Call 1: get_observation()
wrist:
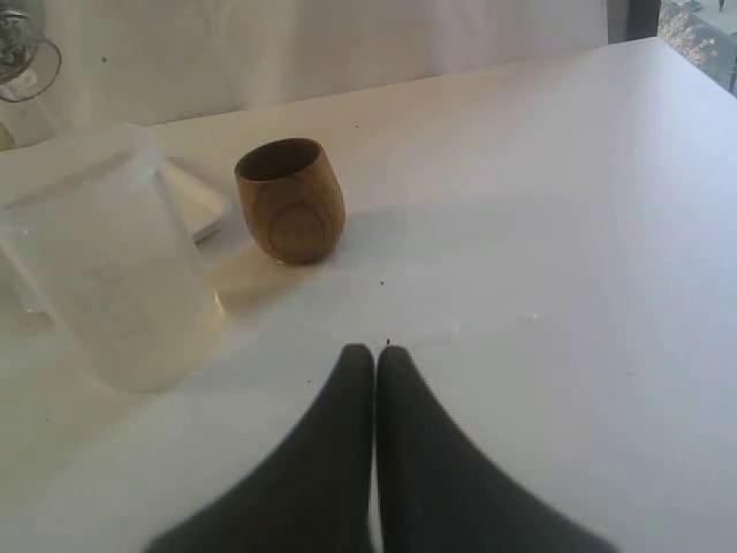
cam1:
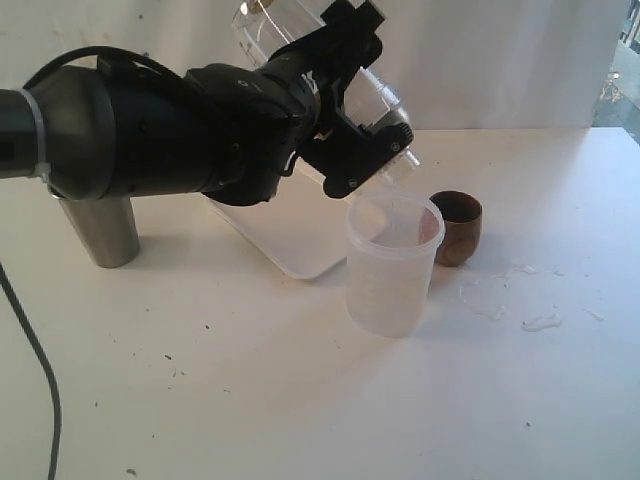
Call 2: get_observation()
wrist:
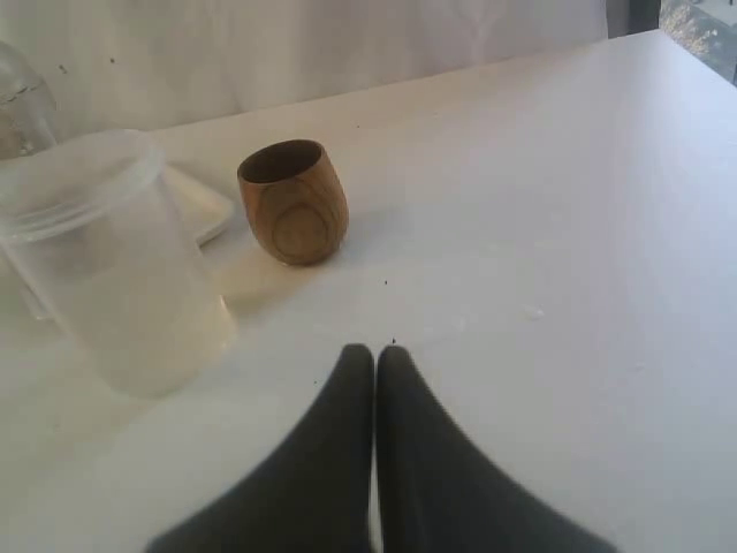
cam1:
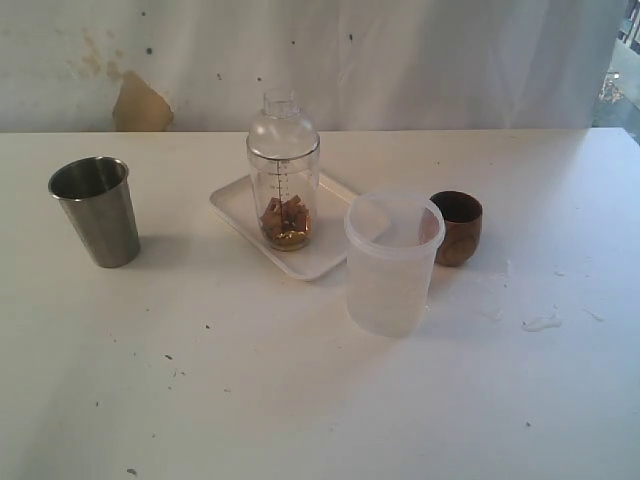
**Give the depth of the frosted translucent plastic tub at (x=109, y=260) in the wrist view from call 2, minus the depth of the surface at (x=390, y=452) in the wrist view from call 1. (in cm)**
24.5 centimetres

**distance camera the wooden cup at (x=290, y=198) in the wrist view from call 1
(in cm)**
Roughly 42.3 centimetres

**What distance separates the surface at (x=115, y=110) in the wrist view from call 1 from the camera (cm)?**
Roughly 80.2 centimetres

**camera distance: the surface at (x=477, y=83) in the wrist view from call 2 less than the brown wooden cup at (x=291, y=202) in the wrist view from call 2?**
No

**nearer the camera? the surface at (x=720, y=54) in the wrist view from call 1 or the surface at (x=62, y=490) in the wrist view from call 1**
The surface at (x=62, y=490) in the wrist view from call 1

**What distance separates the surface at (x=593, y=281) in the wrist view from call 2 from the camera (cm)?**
Roughly 37.8 centimetres

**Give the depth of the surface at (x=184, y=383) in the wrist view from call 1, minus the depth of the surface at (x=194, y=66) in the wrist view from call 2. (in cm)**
-37.9 centimetres

